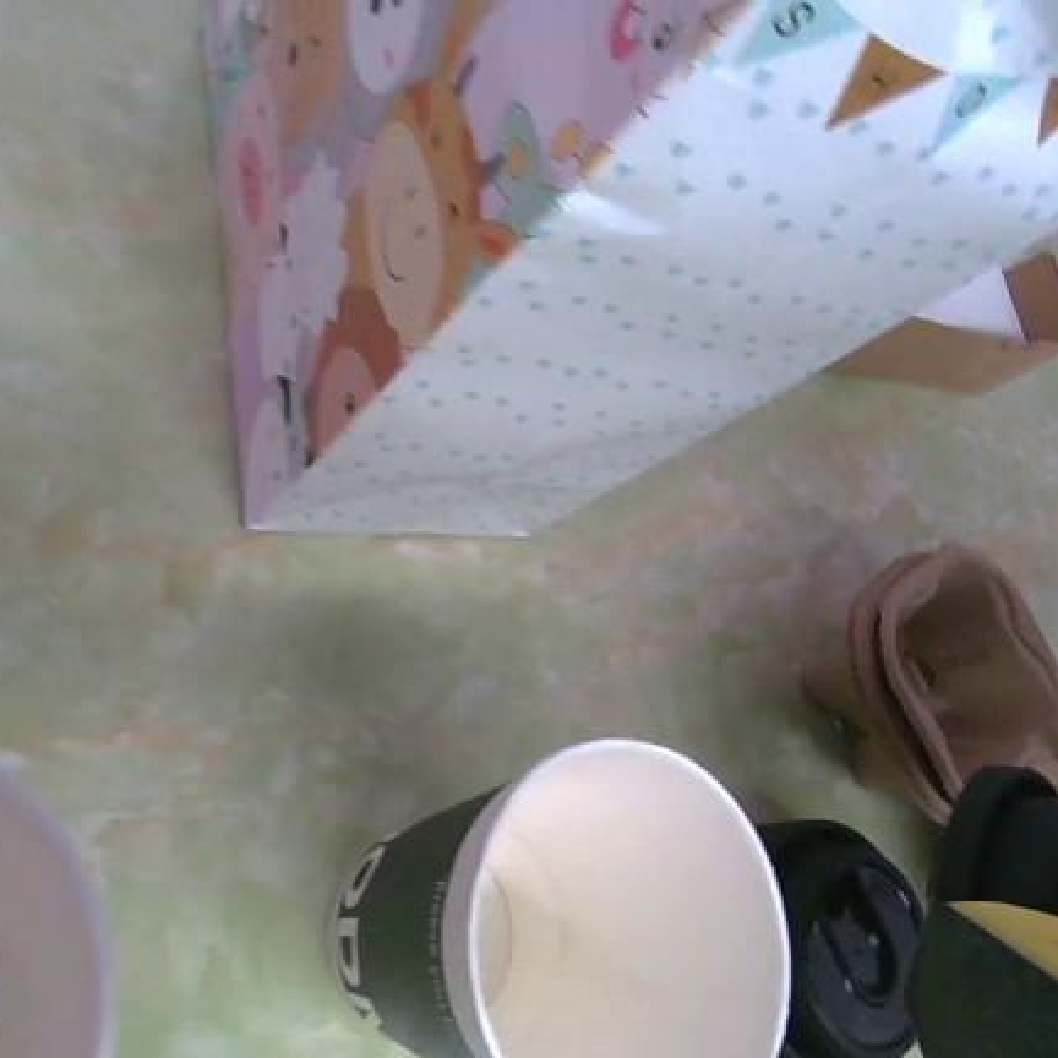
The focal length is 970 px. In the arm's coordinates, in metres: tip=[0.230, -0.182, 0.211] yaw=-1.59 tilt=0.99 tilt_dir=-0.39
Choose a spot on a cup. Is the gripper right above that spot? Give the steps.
Cup: pixel (618, 983)
Spot straight below the gripper: (89, 934)
Gap right in the image ~ 0.132 m
Gap up in the image ~ -0.009 m
Image right, in the arm's axes = (cos(yaw), sin(yaw)) = (cos(-1.59), sin(-1.59)) = (-0.019, -1.000)
Image up, in the arm's axes = (-sin(yaw), cos(yaw)) = (1.000, -0.019)
Move = gap right * image right + gap up * image up = 0.132 * (-0.019, -1.000) + (-0.009) * (1.000, -0.019) = (-0.012, -0.132) m
Goal = tip + move = (0.230, -0.182) + (-0.012, -0.132) = (0.218, -0.314) m
Length of the move = sqrt((-0.012)**2 + (-0.132)**2) = 0.133 m
Lined up (within 0.02 m)? 0.133 >= 0.02, so no
